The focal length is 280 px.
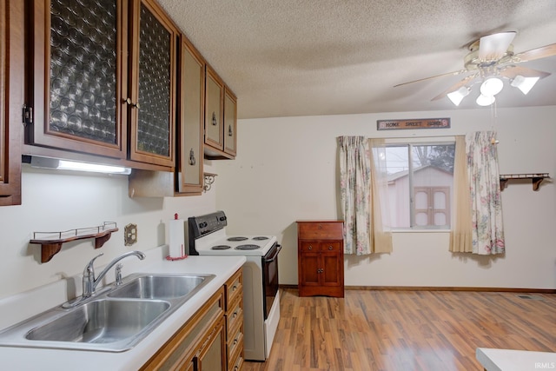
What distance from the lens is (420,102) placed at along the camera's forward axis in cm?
344

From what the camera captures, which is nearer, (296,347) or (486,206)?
(296,347)

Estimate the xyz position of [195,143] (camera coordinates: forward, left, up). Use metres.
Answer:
(1.97, 0.58, 0.29)

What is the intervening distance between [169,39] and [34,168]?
3.26 ft

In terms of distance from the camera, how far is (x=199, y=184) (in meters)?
2.07

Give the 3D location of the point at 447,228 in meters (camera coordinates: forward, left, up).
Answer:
(3.83, -2.29, -0.59)

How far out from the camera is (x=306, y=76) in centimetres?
254

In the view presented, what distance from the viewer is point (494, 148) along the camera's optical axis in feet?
12.0

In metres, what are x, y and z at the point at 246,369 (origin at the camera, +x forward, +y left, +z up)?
(2.16, 0.24, -1.40)

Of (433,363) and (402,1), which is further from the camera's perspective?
(433,363)

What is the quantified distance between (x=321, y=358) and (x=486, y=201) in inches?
114

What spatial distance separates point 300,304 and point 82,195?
8.91 feet

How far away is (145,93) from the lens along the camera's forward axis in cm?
140

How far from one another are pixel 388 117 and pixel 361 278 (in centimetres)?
223

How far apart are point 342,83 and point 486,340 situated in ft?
8.76

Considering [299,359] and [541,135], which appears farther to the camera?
[541,135]

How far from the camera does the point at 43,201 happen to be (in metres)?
1.22

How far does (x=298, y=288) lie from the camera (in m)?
3.80

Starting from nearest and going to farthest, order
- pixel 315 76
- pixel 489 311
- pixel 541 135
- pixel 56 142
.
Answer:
1. pixel 56 142
2. pixel 315 76
3. pixel 489 311
4. pixel 541 135

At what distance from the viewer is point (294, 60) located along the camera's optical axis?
2234 millimetres

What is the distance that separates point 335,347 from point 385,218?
192 cm

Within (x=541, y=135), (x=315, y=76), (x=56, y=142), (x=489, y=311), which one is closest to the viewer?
(x=56, y=142)

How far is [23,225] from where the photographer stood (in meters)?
1.13
